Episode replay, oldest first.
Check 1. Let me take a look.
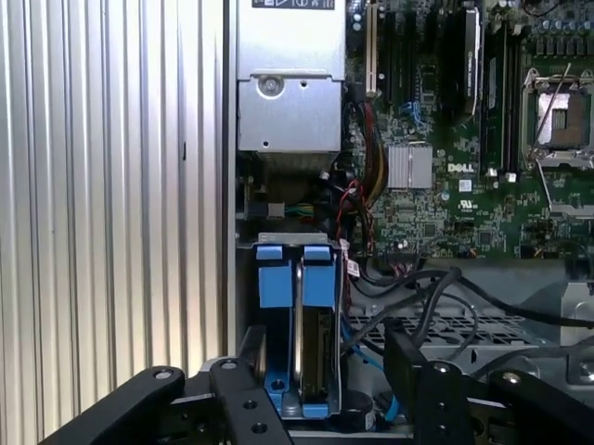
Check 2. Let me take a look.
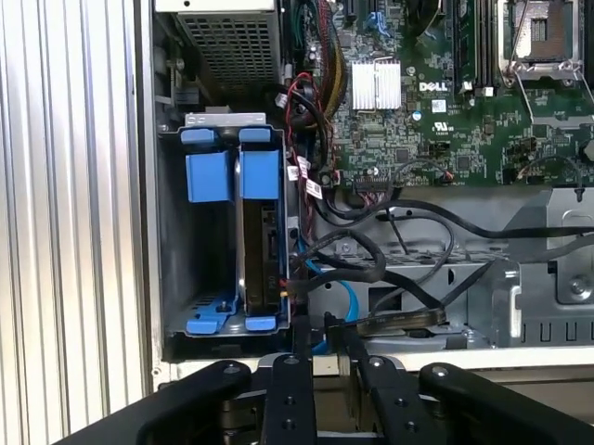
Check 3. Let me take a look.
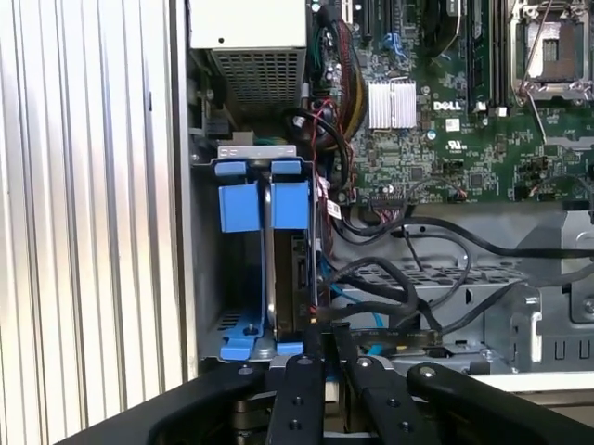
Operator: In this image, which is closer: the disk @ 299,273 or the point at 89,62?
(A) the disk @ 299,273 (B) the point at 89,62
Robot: (A) the disk @ 299,273
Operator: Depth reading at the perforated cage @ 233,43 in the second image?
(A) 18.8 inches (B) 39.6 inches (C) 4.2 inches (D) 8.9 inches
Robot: (D) 8.9 inches
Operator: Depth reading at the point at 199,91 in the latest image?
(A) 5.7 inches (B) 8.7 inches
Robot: (B) 8.7 inches
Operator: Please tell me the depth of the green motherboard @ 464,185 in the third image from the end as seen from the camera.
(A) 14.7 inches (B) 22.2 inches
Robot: (A) 14.7 inches
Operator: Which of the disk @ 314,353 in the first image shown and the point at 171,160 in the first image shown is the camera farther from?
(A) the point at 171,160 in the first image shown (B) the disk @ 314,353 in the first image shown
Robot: (A) the point at 171,160 in the first image shown
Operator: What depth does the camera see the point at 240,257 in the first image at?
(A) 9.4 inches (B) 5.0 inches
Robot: (A) 9.4 inches
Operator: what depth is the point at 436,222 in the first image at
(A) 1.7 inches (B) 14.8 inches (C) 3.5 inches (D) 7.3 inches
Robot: (B) 14.8 inches
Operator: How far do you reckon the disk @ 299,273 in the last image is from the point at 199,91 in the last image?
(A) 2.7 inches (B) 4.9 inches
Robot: (B) 4.9 inches
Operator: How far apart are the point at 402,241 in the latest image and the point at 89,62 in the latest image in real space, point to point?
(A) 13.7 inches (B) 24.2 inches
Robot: (A) 13.7 inches
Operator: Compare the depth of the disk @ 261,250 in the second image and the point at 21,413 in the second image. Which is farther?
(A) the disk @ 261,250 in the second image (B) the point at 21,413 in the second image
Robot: (B) the point at 21,413 in the second image
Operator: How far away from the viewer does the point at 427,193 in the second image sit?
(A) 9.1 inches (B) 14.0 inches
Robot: (B) 14.0 inches
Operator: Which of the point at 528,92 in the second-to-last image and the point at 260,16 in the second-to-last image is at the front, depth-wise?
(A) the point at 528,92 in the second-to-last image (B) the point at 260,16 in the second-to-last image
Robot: (B) the point at 260,16 in the second-to-last image
